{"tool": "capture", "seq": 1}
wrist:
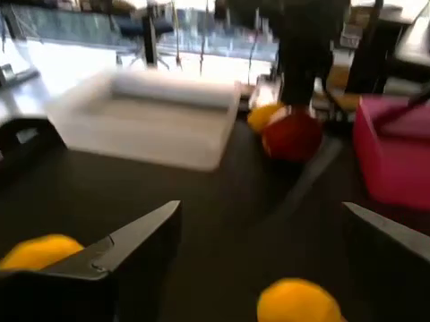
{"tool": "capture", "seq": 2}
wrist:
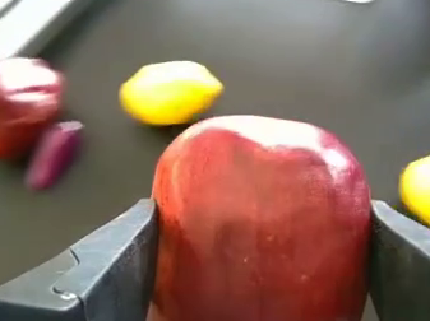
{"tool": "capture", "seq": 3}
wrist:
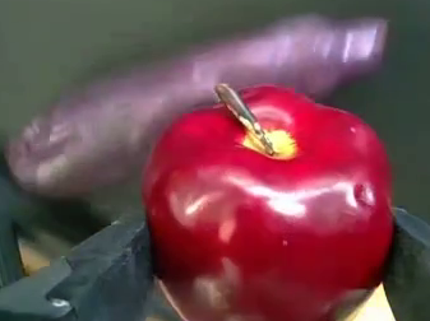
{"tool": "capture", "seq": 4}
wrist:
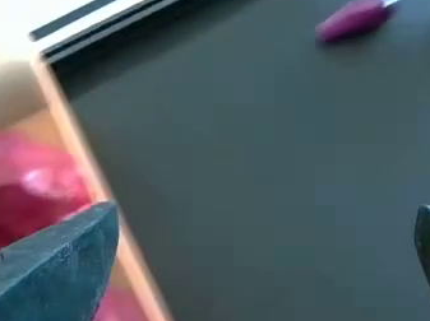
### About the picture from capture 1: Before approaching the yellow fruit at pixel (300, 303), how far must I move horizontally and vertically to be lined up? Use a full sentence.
Lining up the fingers on the yellow fruit at pixel (300, 303) means moving them 3.9 centimetres right and 12.1 centimetres down.

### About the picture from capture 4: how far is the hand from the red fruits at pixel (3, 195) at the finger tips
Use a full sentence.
The distance from the fingertips to the red fruits at pixel (3, 195) is 16.3 centimetres.

